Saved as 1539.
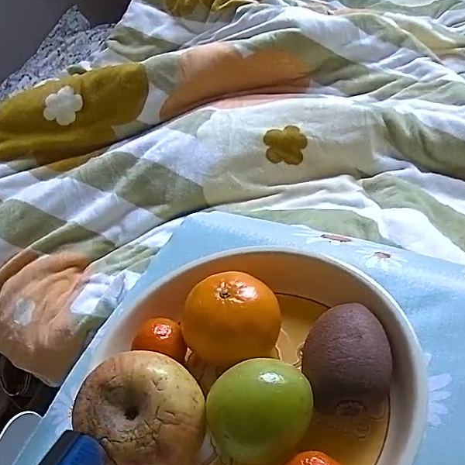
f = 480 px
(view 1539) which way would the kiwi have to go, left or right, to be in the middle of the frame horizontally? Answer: left
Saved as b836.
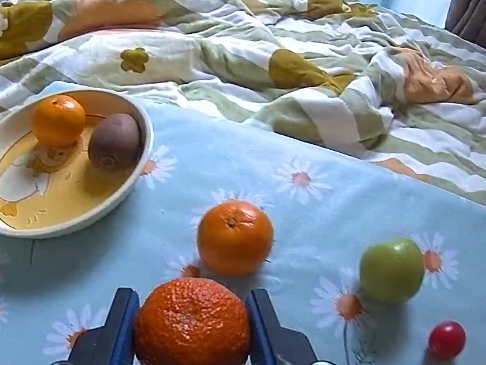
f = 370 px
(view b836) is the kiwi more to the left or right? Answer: left
